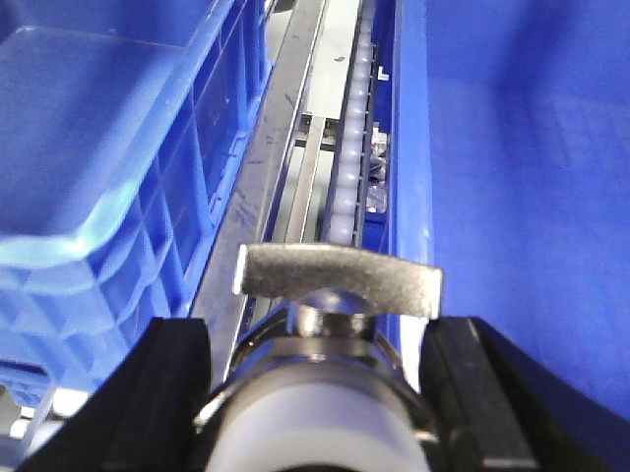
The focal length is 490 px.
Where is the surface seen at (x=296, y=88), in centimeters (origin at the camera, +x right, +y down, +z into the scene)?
(-2.1, -15.1, 54.9)

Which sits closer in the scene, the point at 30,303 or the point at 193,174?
the point at 30,303

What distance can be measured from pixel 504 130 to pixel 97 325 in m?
0.437

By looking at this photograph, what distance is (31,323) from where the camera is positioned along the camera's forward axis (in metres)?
0.230

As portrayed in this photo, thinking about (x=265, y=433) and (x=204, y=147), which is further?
(x=204, y=147)

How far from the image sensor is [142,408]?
78 mm

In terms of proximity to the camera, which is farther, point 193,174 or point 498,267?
point 498,267

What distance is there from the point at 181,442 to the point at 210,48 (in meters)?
0.285

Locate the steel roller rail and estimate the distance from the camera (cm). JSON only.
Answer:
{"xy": [346, 147], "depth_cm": 51.7}

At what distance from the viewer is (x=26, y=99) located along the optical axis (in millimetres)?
515

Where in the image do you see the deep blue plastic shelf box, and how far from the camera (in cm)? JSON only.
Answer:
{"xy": [522, 197], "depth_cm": 46.3}

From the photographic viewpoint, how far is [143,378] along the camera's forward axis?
0.279 ft

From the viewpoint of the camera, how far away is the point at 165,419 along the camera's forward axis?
0.248 ft

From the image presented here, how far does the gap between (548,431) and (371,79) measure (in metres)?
0.554

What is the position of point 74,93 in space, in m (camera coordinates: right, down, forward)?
(-0.257, -0.136, 0.520)

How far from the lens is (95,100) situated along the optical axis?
0.516m

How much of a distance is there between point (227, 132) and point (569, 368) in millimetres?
337

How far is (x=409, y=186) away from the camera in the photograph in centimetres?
23.3

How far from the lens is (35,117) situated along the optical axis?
1.642 feet
